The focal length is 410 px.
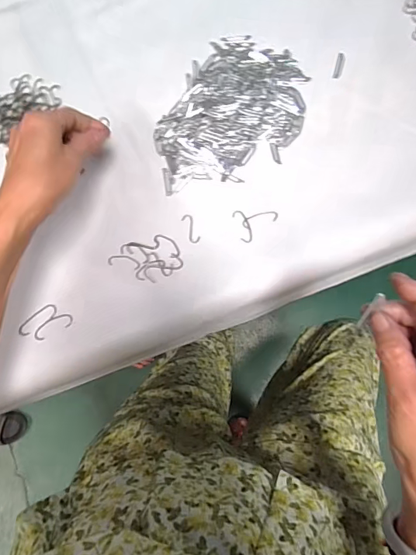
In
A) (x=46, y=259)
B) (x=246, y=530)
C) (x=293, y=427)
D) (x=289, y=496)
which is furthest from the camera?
(x=293, y=427)

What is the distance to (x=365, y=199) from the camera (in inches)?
17.36

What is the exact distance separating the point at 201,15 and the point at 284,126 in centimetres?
17.0

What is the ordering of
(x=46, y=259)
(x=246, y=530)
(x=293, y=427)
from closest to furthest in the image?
(x=246, y=530), (x=46, y=259), (x=293, y=427)

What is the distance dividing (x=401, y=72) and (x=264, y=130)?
17.2cm

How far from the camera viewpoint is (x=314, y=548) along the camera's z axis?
14.08 inches

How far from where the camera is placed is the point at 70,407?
1134 millimetres

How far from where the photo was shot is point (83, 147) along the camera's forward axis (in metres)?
0.363

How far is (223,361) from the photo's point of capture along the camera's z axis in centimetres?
72.1

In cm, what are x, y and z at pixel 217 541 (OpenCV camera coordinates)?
(0.8, 21.5, 33.2)

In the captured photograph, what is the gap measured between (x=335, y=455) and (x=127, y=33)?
1.823 ft

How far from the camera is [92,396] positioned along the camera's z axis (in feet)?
3.708

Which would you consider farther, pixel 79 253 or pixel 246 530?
pixel 79 253

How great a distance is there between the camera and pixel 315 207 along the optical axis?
0.436 meters

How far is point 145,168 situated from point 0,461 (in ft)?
3.572

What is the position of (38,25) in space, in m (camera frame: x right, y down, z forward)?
(-0.198, -0.294, 0.477)

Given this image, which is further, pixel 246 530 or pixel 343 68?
pixel 343 68

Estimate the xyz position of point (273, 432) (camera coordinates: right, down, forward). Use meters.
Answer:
(0.084, 0.199, 0.525)

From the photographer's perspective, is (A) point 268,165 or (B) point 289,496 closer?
(B) point 289,496

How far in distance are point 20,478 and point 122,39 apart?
117.3 centimetres

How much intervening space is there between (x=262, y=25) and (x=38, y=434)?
44.52 inches

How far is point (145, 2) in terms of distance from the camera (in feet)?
1.590

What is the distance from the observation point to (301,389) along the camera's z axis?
1.982 ft
